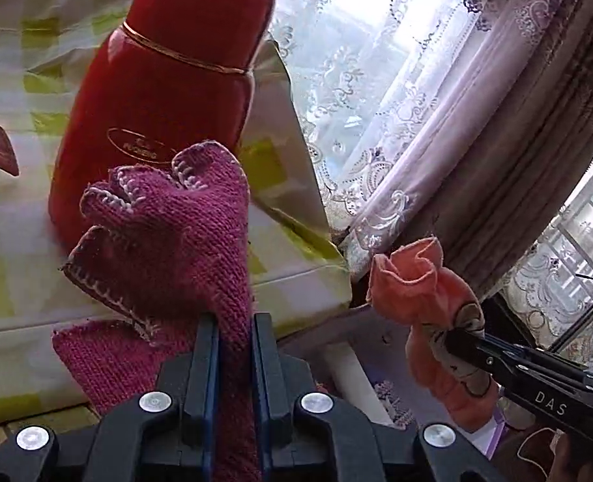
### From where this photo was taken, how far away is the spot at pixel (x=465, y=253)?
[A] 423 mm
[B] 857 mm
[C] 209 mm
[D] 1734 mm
D

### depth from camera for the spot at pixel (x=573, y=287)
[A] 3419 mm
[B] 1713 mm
B

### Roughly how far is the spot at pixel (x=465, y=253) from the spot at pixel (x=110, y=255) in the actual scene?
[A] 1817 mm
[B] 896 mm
A

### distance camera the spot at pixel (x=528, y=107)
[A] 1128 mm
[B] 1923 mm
A

